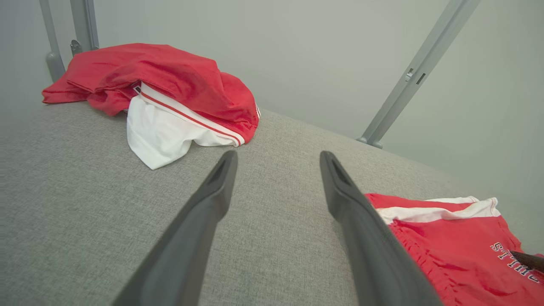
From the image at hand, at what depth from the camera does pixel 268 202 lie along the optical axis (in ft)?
0.75

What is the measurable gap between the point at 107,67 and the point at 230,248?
0.944ft

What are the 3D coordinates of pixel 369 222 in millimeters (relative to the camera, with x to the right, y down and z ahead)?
(32, 25, 66)

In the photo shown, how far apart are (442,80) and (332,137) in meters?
0.47

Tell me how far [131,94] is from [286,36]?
47.2cm

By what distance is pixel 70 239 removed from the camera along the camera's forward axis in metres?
0.15

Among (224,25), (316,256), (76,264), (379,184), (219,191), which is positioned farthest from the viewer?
(224,25)

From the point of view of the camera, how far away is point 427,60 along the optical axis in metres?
0.58

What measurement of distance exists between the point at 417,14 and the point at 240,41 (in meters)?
0.48

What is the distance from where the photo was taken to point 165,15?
60.2cm

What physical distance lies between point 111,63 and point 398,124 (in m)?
0.78

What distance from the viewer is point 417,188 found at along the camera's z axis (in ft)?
1.10

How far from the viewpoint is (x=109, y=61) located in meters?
0.28

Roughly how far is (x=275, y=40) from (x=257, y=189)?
0.51m

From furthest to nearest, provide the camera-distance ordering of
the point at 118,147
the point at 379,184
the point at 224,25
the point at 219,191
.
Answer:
the point at 224,25
the point at 379,184
the point at 118,147
the point at 219,191

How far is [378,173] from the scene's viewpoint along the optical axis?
1.109 feet

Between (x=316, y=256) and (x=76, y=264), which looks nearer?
(x=76, y=264)

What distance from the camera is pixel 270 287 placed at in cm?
16.6

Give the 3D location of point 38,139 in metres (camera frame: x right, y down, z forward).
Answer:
(-0.255, -0.008, 0.215)

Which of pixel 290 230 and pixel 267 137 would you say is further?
pixel 267 137

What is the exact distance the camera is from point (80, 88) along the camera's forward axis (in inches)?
10.73

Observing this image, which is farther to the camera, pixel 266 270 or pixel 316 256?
pixel 316 256

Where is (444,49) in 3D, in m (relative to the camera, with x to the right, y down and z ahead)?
(0.482, -0.271, 0.559)
